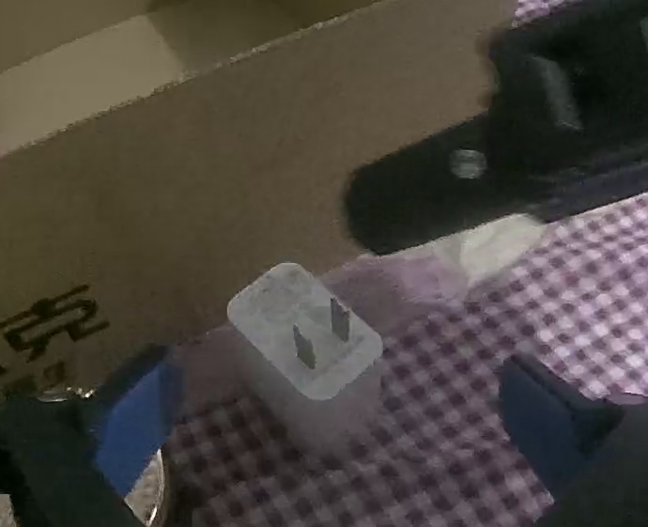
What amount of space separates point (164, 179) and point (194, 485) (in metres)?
0.097

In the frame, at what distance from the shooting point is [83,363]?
218 millimetres

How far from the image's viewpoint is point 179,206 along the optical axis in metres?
0.189

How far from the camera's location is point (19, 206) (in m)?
0.159

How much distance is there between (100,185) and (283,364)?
6.6 centimetres

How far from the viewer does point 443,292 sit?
249 millimetres

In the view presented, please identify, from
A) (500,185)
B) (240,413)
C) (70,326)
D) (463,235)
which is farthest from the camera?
(463,235)

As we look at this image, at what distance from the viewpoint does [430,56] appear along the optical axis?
198mm

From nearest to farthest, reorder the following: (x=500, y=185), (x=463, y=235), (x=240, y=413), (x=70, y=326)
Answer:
(x=500, y=185), (x=70, y=326), (x=240, y=413), (x=463, y=235)

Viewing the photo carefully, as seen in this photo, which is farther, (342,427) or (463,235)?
(463,235)

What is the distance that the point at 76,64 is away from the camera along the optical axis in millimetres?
342

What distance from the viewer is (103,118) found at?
154 mm

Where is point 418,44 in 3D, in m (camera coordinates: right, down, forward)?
(0.027, -0.061, 0.190)

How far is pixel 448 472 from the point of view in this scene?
0.208 meters

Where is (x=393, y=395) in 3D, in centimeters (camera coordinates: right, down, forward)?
(2.3, 4.4, 22.7)

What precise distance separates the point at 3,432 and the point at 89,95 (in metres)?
0.272

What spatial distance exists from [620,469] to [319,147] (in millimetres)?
141

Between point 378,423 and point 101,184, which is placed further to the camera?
point 378,423

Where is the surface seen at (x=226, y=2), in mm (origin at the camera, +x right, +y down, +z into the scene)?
(-54, -142, 365)

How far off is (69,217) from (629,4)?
0.461ft

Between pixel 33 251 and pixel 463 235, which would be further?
pixel 463 235

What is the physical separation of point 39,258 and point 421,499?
0.130 m

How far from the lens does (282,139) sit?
19.1 centimetres
